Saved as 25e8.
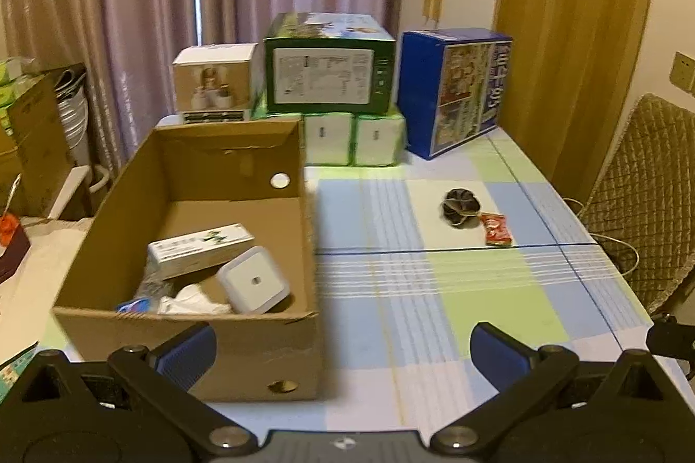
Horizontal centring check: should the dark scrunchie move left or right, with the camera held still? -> Left.
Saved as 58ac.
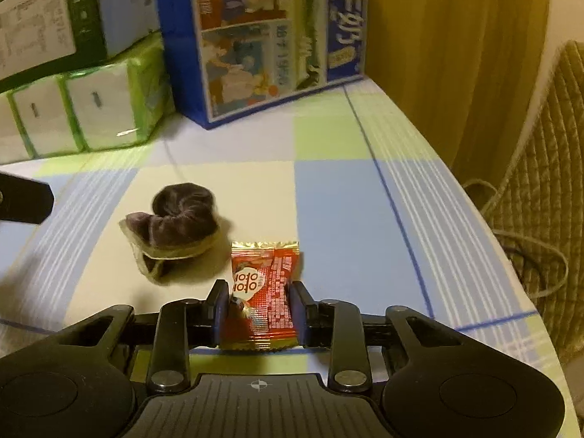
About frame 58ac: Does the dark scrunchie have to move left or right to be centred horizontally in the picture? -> Right.
